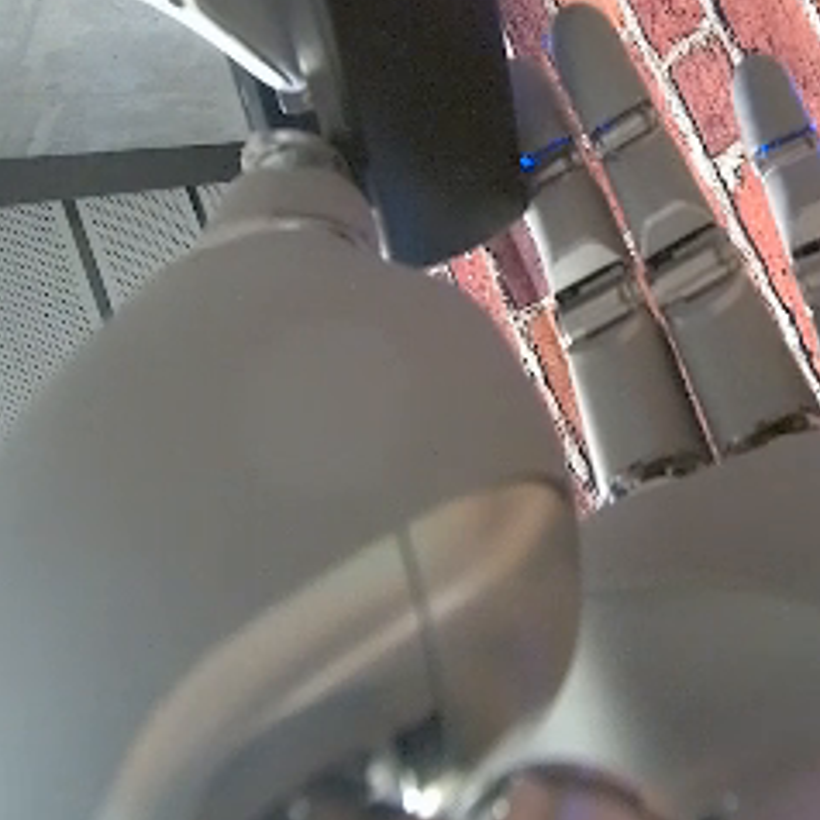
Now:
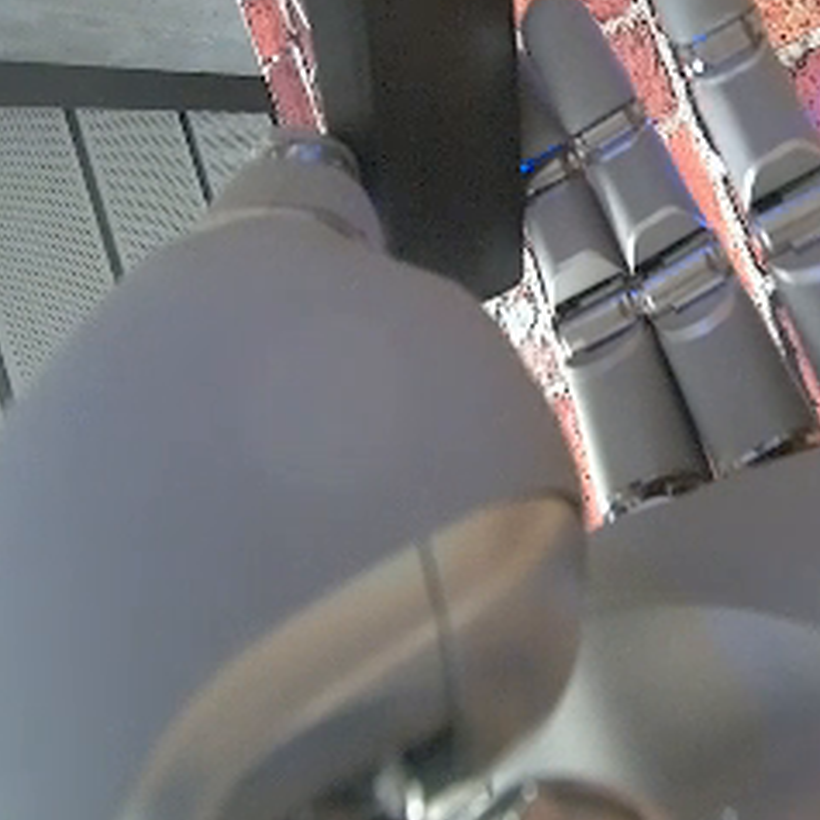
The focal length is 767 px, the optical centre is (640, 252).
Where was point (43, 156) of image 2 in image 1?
[172, 232]
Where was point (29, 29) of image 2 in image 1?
[150, 118]
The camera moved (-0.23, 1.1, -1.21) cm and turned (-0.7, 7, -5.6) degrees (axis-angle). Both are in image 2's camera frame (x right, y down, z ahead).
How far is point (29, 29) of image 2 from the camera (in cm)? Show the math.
Match in image 1: (150, 118)
Lens distortion: small, but non-square pixels can throw off triangulation
Depth ≈ 127.0 cm
